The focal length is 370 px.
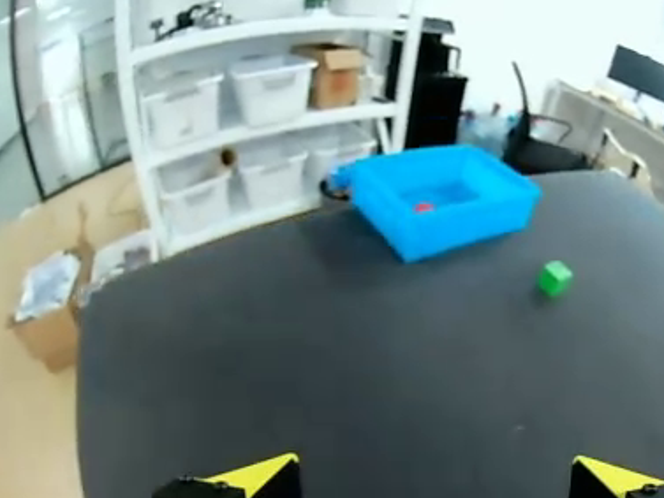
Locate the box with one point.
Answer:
(442, 197)

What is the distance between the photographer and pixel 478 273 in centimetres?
43.4

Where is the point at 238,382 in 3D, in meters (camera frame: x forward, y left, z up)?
(0.323, 0.092, -0.117)

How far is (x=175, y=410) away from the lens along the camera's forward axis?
29.9 cm

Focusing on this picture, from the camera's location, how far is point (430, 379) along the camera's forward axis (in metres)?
0.317

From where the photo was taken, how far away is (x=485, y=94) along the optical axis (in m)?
2.240

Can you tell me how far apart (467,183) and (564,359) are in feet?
1.229

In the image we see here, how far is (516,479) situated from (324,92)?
149.9 cm

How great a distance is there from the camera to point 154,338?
369 millimetres

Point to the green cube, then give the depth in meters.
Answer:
[553,275], 0.391 meters

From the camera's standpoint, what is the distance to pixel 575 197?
0.624 m

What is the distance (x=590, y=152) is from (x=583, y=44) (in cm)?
96.4

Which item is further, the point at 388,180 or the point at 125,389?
the point at 388,180

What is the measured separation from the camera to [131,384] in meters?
0.322

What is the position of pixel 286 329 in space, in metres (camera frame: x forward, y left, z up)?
(0.372, 0.048, -0.080)

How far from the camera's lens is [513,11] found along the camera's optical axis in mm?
1936

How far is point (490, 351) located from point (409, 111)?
165.9 cm

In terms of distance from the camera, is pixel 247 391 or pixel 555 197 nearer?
pixel 247 391

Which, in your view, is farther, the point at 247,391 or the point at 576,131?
the point at 576,131
